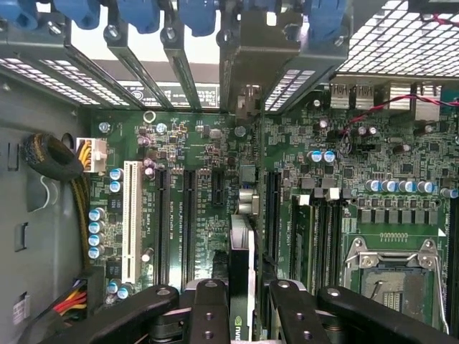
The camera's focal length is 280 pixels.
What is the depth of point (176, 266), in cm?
21.0
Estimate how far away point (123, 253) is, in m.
0.197
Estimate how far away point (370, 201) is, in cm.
21.4
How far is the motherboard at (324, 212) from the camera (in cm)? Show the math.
Real span ~ 27.7 cm
Opposite edges: (91, 202), (454, 219)
Span in pixels = sqrt((454 - 91)**2 + (219 - 202)**2) = 363 px
Depth = focal length * real span / span in pixels = 280 * 27.7 / 363 = 21.4 cm
